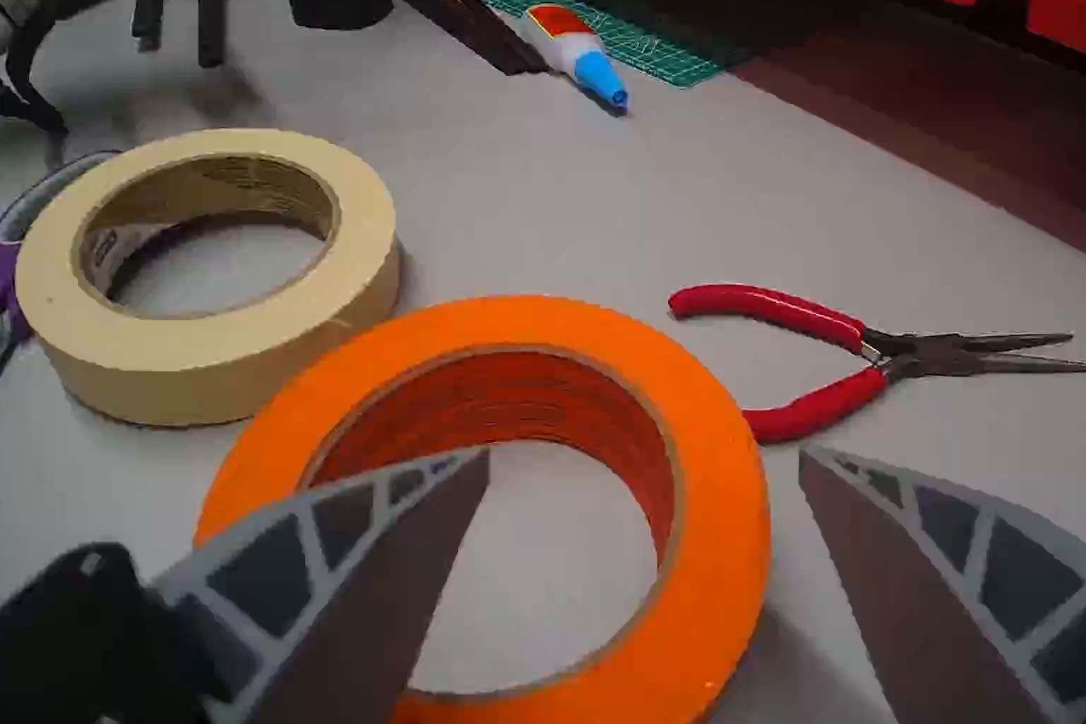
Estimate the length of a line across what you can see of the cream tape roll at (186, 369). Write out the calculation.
True size ≈ 11.2 cm
Opposite edges: (52, 362), (375, 173)
Size in pixels = √((375 - 52)² + (362 - 173)²) = 374 px
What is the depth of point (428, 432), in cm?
17.0
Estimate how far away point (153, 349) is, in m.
0.17
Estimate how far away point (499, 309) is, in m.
0.17
